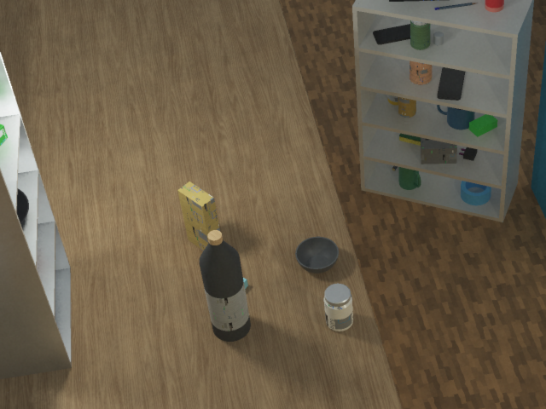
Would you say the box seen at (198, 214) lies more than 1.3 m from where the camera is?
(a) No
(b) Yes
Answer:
b
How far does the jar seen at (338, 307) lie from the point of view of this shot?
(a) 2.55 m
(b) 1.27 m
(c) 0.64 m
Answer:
a
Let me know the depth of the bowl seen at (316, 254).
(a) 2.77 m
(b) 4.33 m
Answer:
a
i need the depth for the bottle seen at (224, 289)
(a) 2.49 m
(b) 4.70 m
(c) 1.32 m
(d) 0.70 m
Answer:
a
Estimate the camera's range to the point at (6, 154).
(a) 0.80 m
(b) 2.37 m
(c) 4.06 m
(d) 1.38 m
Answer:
b
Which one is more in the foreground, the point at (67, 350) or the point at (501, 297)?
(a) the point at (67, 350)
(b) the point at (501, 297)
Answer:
a
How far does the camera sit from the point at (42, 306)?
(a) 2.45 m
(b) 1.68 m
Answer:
a
